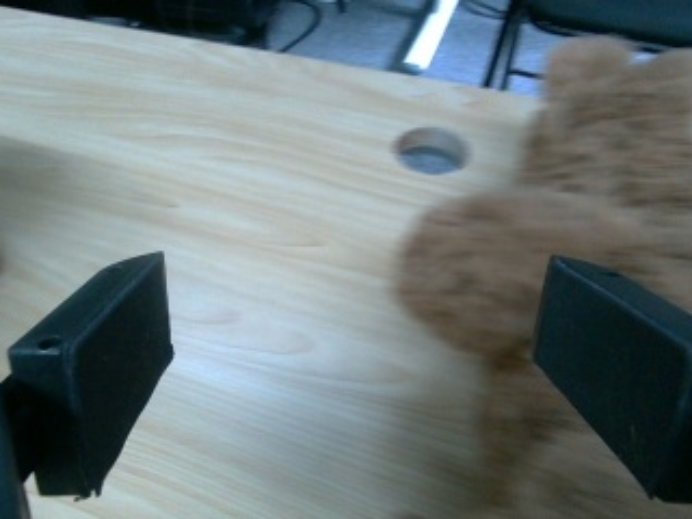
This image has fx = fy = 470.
> How far away from the viewer does the point at (63, 182) sit?
301 millimeters
> Camera distance of the point at (223, 27)?
1515 millimeters
> What's the camera's distance to the point at (461, 329)?
234 millimeters
> need distance the point at (100, 377) to the point at (202, 206)
235 millimeters
> From where this photo was taken, how far away is the point at (308, 327)?
241 millimeters
> Looking at this photo, is the point at (548, 102) or the point at (202, 206) farther from where the picture was taken?
the point at (202, 206)
> What depth would a depth sensor at the camera report for the point at (100, 377)?
68 millimeters
